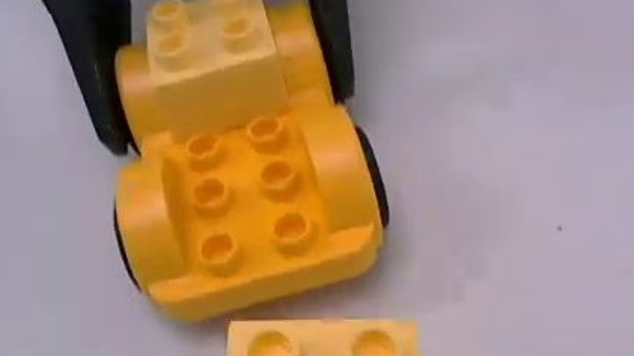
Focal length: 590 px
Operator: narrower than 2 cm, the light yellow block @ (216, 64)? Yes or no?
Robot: No
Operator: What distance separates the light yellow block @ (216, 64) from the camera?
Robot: 14.1 cm
